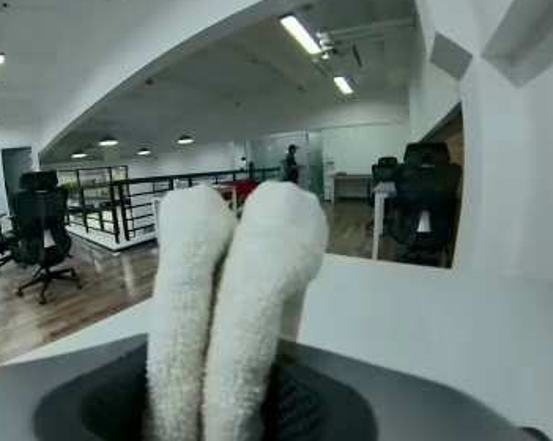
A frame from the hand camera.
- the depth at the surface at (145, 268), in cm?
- 226.7 cm
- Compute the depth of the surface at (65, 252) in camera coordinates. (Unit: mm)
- 1577 mm
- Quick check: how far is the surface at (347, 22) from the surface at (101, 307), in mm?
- 4782 mm
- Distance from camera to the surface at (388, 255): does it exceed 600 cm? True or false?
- false
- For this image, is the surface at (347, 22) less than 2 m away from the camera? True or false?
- false
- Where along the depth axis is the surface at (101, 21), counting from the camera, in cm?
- 202.1 cm
